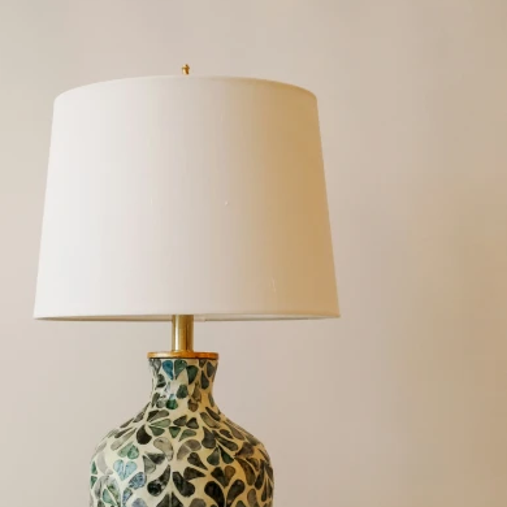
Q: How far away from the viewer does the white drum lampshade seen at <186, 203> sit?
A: It's about 161 centimeters away.
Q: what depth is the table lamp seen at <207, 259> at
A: Looks like 160 centimeters.
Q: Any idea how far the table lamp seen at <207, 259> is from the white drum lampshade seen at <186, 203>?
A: Best guess: 6 centimeters.
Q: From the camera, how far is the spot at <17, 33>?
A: Maybe 215 centimeters.
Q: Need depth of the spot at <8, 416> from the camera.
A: Maybe 213 centimeters.
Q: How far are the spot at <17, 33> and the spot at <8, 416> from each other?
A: roughly 51 centimeters
